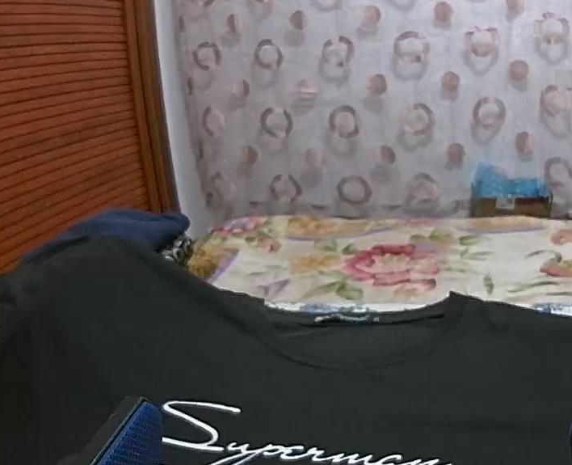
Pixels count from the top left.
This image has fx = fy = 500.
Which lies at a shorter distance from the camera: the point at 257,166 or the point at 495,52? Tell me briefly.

The point at 495,52 is in front.

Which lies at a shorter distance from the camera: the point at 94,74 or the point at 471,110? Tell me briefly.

The point at 94,74 is in front.

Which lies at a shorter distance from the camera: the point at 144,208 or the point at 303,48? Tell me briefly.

The point at 144,208 is in front.

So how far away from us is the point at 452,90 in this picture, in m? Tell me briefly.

It's roughly 1.97 metres from the lens.

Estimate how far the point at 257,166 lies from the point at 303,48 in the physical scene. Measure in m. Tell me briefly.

It comes to 0.59 metres.

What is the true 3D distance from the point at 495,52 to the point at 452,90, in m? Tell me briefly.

They're about 0.25 metres apart.

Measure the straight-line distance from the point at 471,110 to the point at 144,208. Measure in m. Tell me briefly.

They're about 1.39 metres apart.

